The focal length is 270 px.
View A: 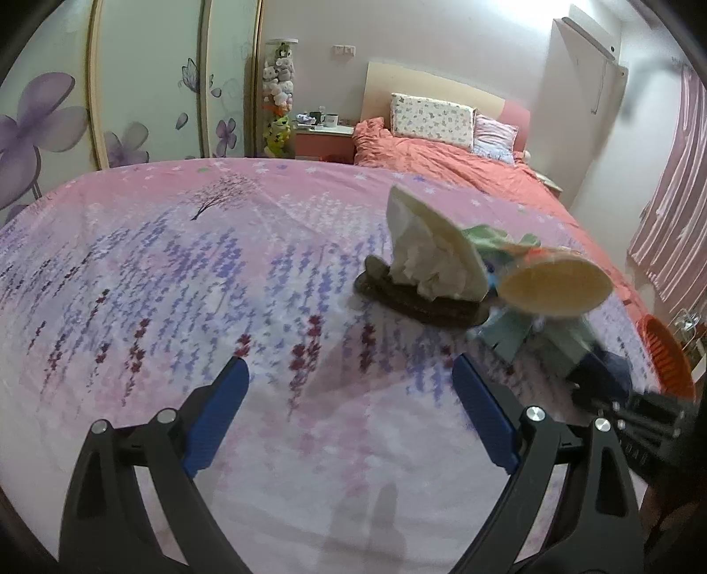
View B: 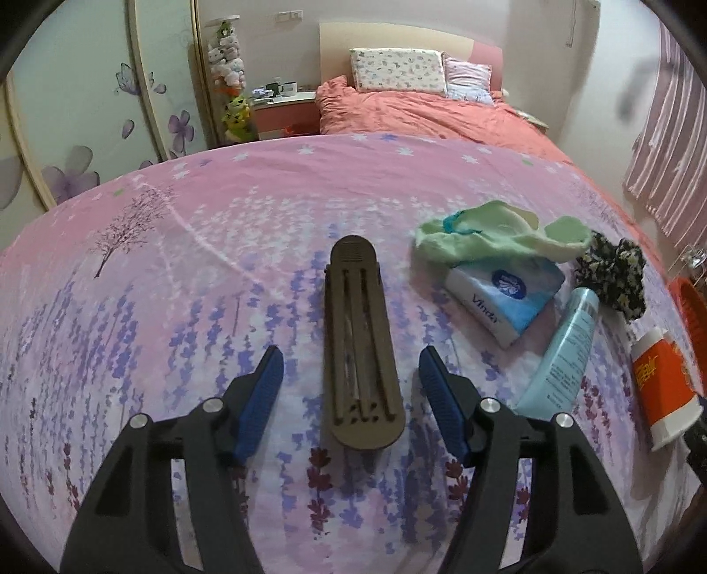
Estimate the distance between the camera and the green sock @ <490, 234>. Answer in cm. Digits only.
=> 13.6
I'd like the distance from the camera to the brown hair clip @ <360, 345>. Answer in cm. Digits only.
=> 11.4
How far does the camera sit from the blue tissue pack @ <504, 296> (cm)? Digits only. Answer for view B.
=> 12.4
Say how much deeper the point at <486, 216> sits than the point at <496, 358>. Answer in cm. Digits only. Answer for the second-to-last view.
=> 17.8
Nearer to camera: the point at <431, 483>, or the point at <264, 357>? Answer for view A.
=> point at <431, 483>
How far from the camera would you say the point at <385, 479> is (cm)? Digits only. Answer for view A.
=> 11.7
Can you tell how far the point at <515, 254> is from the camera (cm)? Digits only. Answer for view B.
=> 12.5
